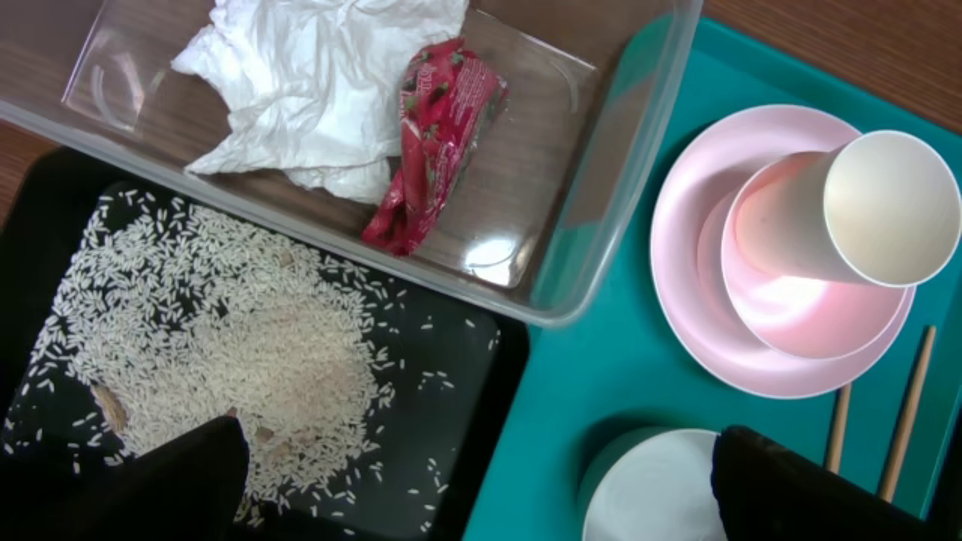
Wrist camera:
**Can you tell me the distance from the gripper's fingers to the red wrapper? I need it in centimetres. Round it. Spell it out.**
twenty-one centimetres

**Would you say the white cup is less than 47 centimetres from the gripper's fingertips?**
yep

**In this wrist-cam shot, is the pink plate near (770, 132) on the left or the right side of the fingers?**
right

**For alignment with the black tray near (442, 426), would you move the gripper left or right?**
left

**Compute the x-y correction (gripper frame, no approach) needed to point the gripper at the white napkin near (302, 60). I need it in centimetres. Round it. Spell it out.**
left: ten centimetres and up: six centimetres

